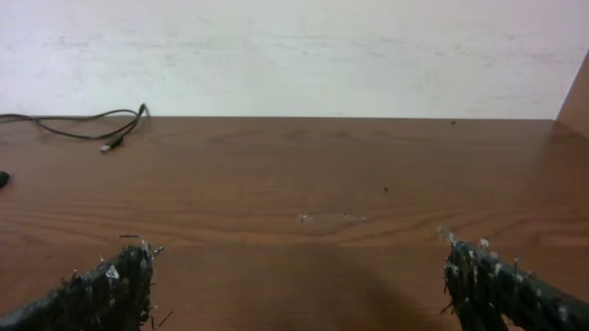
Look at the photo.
Less than 100 centimetres from the camera: is that where the surface at x=83, y=65 is?
yes

Less than 3.1 centimetres from the camera: is that where the surface at x=105, y=284 is?
no

Less than 90 centimetres from the camera: is that where the surface at x=400, y=98 is?
yes

Less than 80 centimetres from the camera: is that where the surface at x=477, y=238 is?
yes

Less than 50 centimetres from the camera: is that where the surface at x=245, y=308 is?
yes

Less than 24 centimetres from the camera: is that where the surface at x=514, y=219 is?
no

